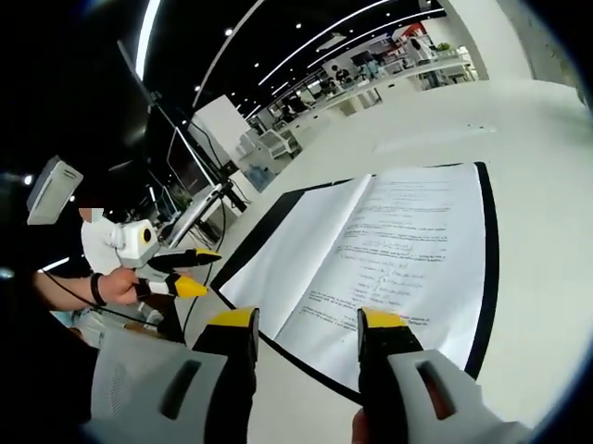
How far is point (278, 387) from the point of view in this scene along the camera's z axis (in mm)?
146

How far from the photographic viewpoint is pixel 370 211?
0.821 feet

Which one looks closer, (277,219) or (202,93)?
(277,219)

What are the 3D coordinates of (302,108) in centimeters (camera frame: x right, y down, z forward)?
(-4.1, -303.7, 439.8)

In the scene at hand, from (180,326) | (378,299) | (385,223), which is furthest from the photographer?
(180,326)

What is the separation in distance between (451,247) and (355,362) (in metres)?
0.134

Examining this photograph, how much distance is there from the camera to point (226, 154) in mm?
3984

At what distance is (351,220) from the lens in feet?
0.858

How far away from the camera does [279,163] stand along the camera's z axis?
11.375 ft

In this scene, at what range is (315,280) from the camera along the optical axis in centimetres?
22.2

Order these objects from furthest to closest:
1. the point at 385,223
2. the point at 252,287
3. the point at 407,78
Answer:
the point at 407,78
the point at 252,287
the point at 385,223

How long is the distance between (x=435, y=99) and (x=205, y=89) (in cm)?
470.4

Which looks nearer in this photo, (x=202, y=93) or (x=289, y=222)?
(x=289, y=222)

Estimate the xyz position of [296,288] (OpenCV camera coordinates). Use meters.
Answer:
(-0.009, 0.076, 0.233)

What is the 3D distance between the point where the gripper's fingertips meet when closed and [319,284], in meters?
0.090

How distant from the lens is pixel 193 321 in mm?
327

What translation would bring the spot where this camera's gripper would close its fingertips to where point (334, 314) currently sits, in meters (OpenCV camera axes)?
(0.025, 0.023, 0.047)

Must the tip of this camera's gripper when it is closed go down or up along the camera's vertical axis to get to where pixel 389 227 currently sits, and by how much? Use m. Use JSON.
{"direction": "up", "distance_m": 0.061}

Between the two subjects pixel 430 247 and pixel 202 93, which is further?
pixel 202 93

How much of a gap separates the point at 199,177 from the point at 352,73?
216.37 inches

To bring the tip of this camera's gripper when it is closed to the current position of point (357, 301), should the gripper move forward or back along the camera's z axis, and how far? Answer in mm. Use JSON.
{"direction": "forward", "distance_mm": 44}

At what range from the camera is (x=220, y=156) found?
13.642 ft

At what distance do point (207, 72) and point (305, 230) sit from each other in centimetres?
405.1

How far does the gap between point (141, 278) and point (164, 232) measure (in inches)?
22.28

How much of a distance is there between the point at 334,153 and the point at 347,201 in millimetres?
317

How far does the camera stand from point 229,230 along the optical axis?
608 mm

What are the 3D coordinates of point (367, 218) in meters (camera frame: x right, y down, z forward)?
(0.082, -0.010, 0.244)
